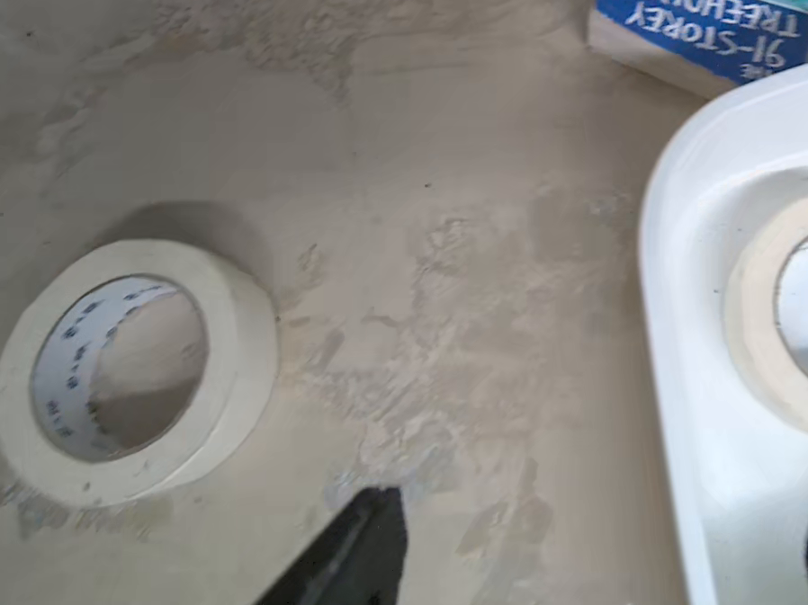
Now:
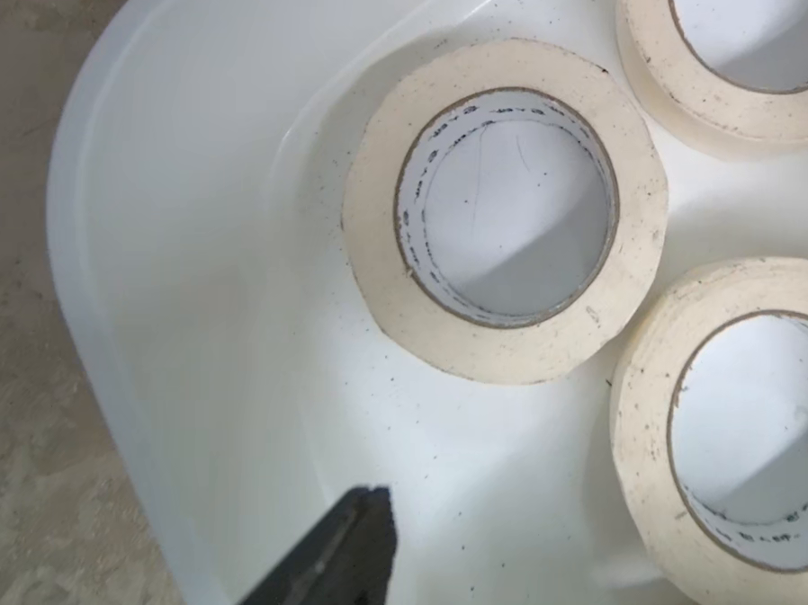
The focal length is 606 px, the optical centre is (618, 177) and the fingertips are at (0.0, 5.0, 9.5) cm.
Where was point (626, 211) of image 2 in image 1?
out of view
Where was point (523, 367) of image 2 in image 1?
out of view
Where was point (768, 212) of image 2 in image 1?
out of view
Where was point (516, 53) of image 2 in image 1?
out of view
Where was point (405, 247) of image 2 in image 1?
[778, 308]
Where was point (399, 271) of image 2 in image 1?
[768, 322]
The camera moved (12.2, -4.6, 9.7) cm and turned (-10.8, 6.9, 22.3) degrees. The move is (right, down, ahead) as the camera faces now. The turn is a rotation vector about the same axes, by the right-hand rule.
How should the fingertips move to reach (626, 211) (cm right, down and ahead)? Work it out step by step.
In image 1: out of view, so can't triangulate
Estimated depth ≈ 21.7 cm
Right of the camera = (x − centre x) × depth / focal length = (626 − 618) × 21.7 / 606 = 0.3 cm
Down from the camera = (y − centre y) × depth / focal length = (211 − 177) × 21.7 / 606 = 1.2 cm
From the fingertips = (right, down, depth) − fingertips = (0.3, 1.2, 21.7) − (0.0, 5.0, 9.5) = (0.3, -3.8, 12.2) cm
Would closing now pinch that exact spot? no
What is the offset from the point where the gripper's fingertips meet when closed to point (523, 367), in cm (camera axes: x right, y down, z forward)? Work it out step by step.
In image 1: out of view, so can't triangulate
Estimated depth ≈ 20.6 cm
Right of the camera ≈ -3.2 cm
Down from the camera ≈ 6.0 cm
From the fingertips = (right, down, depth) − fingertips = (-3.2, 6.0, 20.6) − (0.0, 5.0, 9.5) = (-3.2, 1.0, 11.1) cm
Would closing now pinch that exact spot? no
